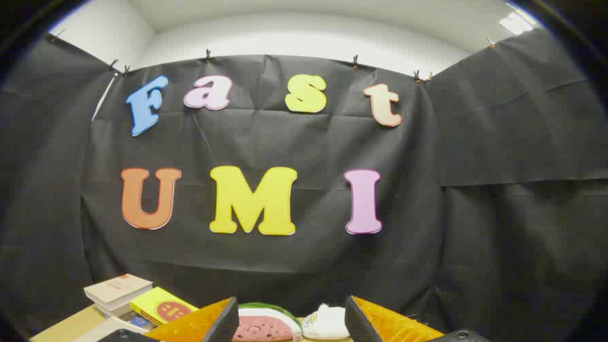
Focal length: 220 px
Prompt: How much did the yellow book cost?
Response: Can't tell from the photo

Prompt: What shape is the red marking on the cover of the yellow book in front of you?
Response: It looks round, like a circle or oval.

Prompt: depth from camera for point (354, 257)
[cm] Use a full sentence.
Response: The z-distance from the camera to point (354, 257) is 82.2 cm.

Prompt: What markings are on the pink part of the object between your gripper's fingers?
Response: Small dark spots

